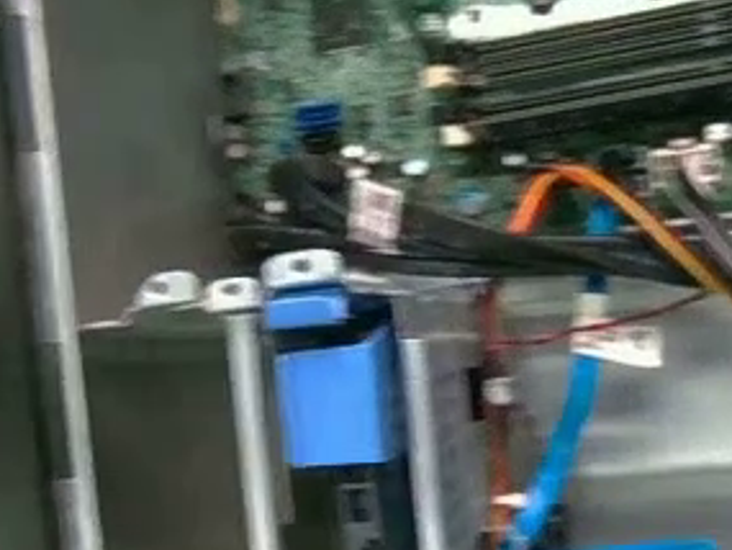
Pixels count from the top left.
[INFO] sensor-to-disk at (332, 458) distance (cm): 22.5
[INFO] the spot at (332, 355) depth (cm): 22.7
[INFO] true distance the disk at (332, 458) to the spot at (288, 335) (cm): 3.0
